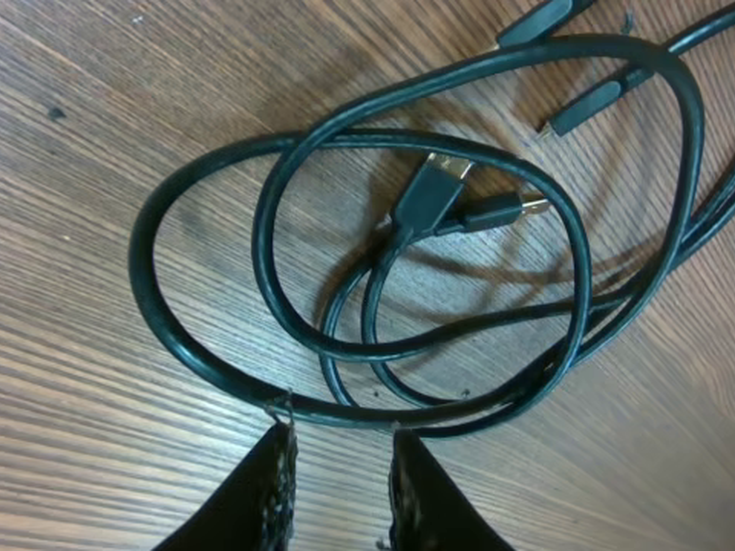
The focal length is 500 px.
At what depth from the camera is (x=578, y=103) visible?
0.155 metres

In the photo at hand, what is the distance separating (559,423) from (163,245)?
23.9 cm

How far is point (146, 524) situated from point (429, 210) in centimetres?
19.1

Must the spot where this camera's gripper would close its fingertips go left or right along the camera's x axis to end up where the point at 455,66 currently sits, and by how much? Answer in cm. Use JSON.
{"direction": "right", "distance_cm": 2.7}

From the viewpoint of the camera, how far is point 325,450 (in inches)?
9.10

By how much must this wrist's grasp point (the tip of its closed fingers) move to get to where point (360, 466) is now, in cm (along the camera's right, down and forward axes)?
(0.1, 6.1, 15.3)

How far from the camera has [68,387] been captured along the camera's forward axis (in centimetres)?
16.5

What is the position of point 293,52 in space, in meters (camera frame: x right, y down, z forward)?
(-0.019, -0.058, 0.128)

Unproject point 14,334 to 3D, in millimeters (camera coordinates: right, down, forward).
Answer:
(-109, 18, 147)

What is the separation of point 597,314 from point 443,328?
7.3 cm

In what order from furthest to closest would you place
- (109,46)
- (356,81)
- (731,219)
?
1. (731,219)
2. (356,81)
3. (109,46)

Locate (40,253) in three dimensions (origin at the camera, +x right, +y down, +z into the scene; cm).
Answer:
(-9.3, -0.6, 13.6)

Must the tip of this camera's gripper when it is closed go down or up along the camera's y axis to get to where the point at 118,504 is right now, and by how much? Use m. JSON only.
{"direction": "down", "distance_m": 0.065}

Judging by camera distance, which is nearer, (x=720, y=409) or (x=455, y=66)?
(x=455, y=66)

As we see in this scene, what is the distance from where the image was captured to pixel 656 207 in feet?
0.677

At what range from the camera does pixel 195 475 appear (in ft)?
0.696

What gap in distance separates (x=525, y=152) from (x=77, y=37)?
135 mm

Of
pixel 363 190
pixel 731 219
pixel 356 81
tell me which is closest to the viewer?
pixel 356 81

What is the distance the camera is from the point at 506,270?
20.0cm

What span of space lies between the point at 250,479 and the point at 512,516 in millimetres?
324

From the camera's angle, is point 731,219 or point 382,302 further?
point 731,219

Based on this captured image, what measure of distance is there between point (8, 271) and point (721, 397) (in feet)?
1.305

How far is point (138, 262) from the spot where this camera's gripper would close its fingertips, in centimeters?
7.1

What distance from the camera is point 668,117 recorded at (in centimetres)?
18.1

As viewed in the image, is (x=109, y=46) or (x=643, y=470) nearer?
(x=109, y=46)

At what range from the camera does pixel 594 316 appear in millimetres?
217

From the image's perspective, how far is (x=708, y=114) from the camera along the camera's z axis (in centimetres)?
18.7
